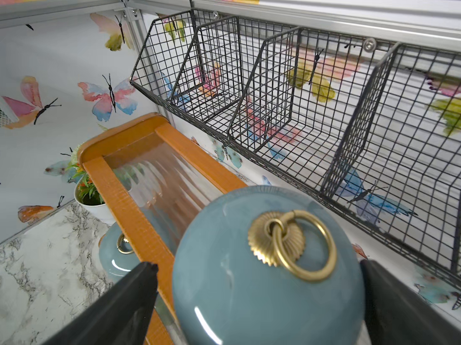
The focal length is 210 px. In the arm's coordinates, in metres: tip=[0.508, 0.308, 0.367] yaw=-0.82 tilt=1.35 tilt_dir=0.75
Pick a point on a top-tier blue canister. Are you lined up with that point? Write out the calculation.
Top-tier blue canister: pixel (268, 270)
Going straight down, the gripper lands at: (252, 274)
Offset right in the image ≈ 0.005 m
Offset up in the image ≈ -0.009 m
Image right, in the arm's axes = (cos(yaw), sin(yaw)) = (cos(-0.82), sin(-0.82)) = (0.682, -0.731)
Image up, in the arm's axes = (-sin(yaw), cos(yaw)) = (0.731, 0.682)
Move = offset right × image right + offset up × image up = 0.005 × (0.682, -0.731) + (-0.009) × (0.731, 0.682) = (-0.003, -0.010) m
Goal = tip + move = (0.508, 0.308) + (-0.003, -0.010) = (0.505, 0.298) m
Length of the move = √((-0.003)² + (-0.010)²) = 0.010 m
Lined up (within 0.02 m)? 0.010 < 0.02, so yes
